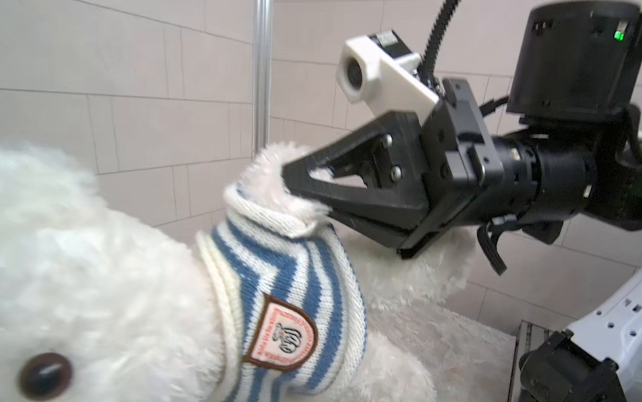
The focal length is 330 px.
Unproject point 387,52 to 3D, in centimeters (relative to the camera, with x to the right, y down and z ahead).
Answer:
(4.8, -9.8, 24.6)

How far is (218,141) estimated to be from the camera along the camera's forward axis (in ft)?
2.80

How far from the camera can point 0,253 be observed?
120 mm

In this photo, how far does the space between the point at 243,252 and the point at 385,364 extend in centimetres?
11.7

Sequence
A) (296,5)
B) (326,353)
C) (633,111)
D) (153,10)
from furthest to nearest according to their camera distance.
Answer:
(296,5), (153,10), (633,111), (326,353)

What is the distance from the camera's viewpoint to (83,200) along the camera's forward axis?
144 mm

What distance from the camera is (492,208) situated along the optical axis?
20.2 centimetres

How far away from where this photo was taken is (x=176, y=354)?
138 mm

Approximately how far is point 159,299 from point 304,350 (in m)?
0.07

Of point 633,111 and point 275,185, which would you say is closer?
point 275,185

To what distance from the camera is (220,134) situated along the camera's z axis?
2.801 ft

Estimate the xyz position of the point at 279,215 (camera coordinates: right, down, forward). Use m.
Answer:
(-0.022, 0.008, 0.174)

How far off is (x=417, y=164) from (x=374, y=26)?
651 millimetres

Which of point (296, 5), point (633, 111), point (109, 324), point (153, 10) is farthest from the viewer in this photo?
point (296, 5)

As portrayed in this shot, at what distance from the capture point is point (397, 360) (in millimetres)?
211

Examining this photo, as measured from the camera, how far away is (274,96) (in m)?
0.92

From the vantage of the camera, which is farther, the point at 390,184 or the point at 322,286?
the point at 390,184

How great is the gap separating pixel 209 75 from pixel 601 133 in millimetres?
764

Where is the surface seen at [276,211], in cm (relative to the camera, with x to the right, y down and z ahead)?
(-2.3, 0.6, 17.4)

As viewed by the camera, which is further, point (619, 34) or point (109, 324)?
point (619, 34)

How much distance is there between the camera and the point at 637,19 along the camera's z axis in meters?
0.18

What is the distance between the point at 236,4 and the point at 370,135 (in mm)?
762

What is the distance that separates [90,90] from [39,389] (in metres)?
0.63
